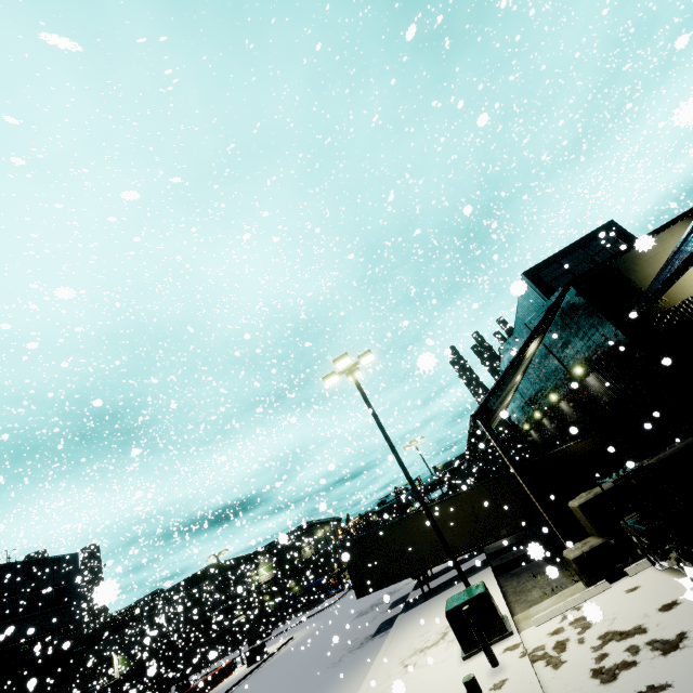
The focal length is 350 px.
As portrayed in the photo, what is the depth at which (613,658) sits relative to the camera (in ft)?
20.6

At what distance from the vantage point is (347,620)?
89.1 ft

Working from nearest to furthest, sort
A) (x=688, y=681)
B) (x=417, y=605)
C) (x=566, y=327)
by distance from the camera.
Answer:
(x=688, y=681) → (x=566, y=327) → (x=417, y=605)

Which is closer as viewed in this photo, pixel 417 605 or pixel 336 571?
pixel 417 605

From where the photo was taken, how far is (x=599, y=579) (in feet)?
30.4

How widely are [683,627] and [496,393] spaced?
777cm

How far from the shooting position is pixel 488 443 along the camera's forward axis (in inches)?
3014

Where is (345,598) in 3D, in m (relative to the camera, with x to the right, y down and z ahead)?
(-0.07, 32.51, 44.75)

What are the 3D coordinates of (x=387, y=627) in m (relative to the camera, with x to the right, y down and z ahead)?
(2.14, 14.77, 18.22)

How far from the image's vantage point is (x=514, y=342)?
2197 cm

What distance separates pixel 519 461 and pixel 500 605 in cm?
5374

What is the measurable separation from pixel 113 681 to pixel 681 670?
93.0 meters

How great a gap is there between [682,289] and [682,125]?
44.9ft

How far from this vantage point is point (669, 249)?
12.9m

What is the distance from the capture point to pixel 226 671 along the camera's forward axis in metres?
30.7

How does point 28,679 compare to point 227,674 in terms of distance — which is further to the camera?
point 227,674

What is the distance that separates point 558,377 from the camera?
1908 centimetres

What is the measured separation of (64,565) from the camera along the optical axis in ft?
99.5

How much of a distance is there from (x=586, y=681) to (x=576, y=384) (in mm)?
5692

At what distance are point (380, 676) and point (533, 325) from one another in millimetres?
16352

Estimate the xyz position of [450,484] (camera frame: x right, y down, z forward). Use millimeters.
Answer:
(22730, 30032, 75375)

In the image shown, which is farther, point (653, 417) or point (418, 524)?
point (418, 524)

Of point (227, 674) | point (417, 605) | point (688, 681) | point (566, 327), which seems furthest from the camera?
point (227, 674)
